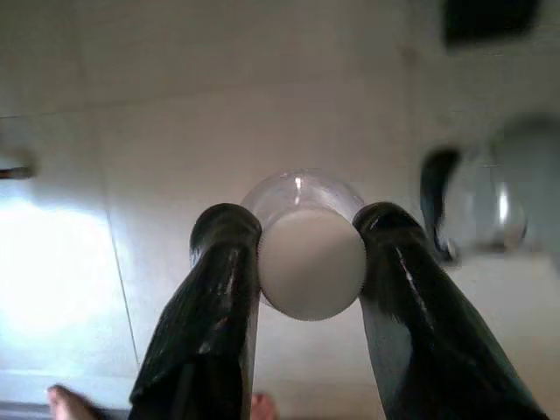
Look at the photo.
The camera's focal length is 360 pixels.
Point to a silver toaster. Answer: I can't spot any silver toaster.
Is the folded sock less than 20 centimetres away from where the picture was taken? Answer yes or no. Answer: I don't see the folded sock anywhere in the frame.
